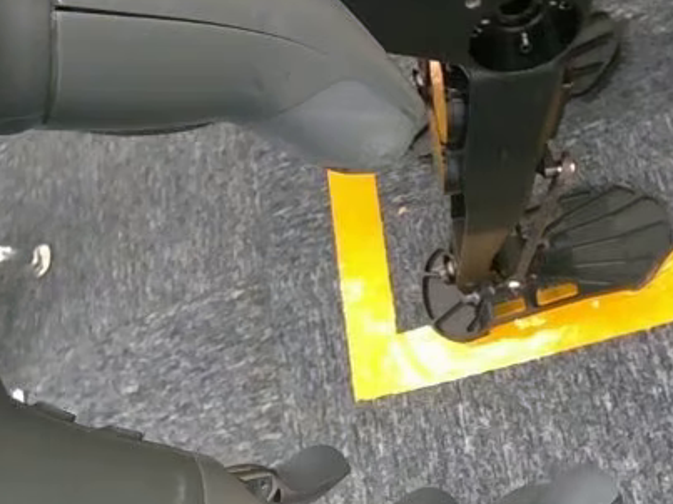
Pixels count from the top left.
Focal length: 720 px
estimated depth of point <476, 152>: 40.5 cm
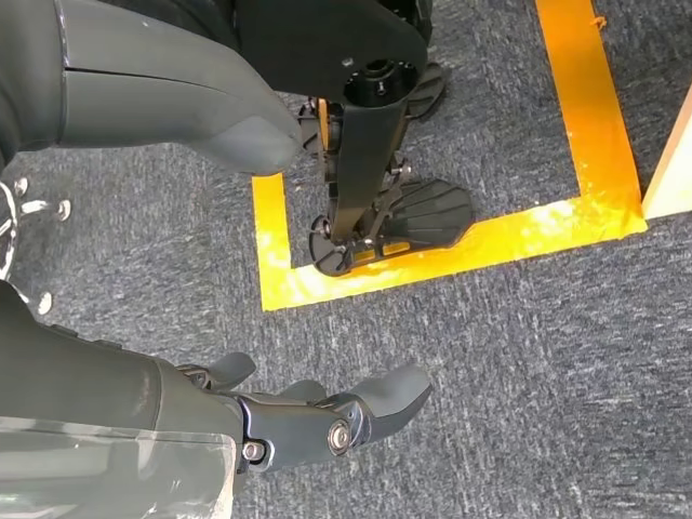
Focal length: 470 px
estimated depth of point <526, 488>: 55.5 cm
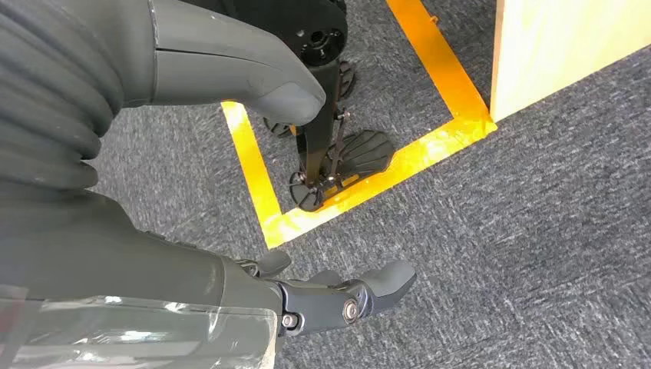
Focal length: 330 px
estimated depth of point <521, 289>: 53.7 cm
